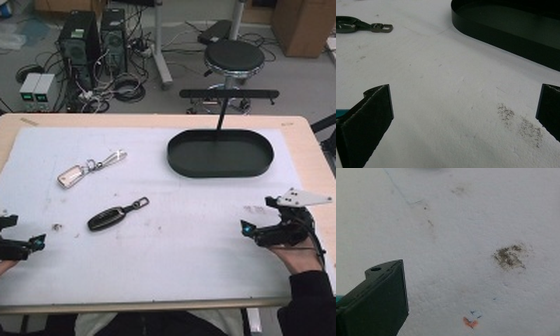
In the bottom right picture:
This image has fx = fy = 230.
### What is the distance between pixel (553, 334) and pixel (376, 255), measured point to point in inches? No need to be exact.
around 5in

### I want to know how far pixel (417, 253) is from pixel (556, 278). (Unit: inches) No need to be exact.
around 4in

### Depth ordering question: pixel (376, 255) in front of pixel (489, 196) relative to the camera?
yep

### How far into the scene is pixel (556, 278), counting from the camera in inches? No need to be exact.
around 6in

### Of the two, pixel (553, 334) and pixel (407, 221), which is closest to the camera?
pixel (553, 334)

